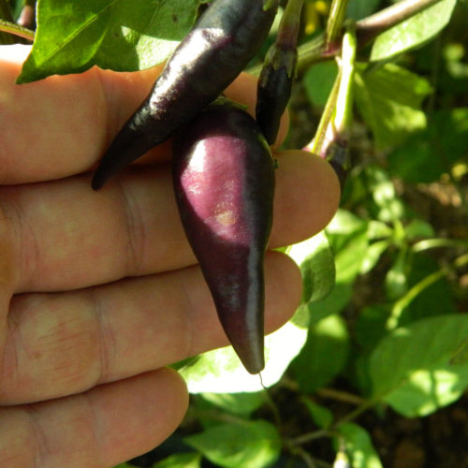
Query: I need the width of the dark purple pepper at pixel (227, 216).
Result: 1.6 cm
Query: Judging from the image, how far is the green leaf at pixel (234, 372) from the dark purple pepper at pixel (227, 216)?
a) 9.6 cm
b) 3.0 cm
c) 5.4 cm
d) 1.7 cm
Result: c
Query: Camera-wise, the green leaf at pixel (234, 372) or the dark purple pepper at pixel (227, 216), which is closer?
a) the green leaf
b) the dark purple pepper
Result: b
Query: Give me the depth of the green stem at pixel (345, 82).
a) 22.7 cm
b) 48.0 cm
c) 5.1 cm
d) 10.7 cm
Result: a
Query: What's the real length of the green stem at pixel (345, 82), longest dimension?
Result: 2.2 cm
